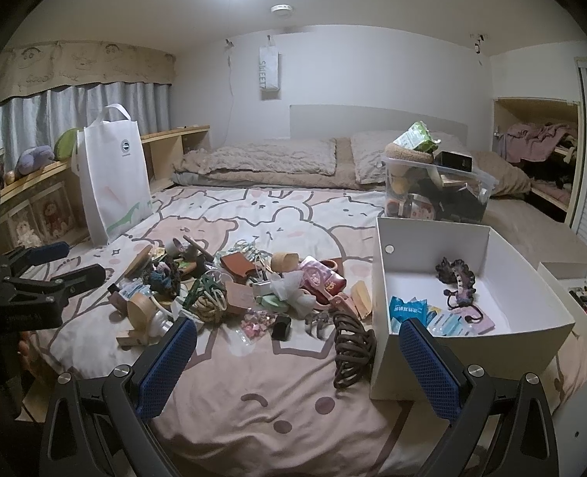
Prompt: Please tell me the depth of the surface at (357, 85) as seen from the camera.
Response: Roughly 1203 mm.

Prompt: Is distance camera to the surface at (236, 159) smaller than 500 mm? Write 1 for yes and 0 for no.
Response: 0

Prompt: Find which of the surface at (393, 295) and the surface at (487, 133) lies farther from the camera.
Response: The surface at (487, 133).

Prompt: I'm trying to figure out if the surface at (290, 172) or the surface at (198, 305) is closer to the camera. Which?
Response: The surface at (198, 305).

Prompt: What's the spatial distance between the surface at (487, 133) and the surface at (290, 172)?
Response: Roughly 1409 mm.

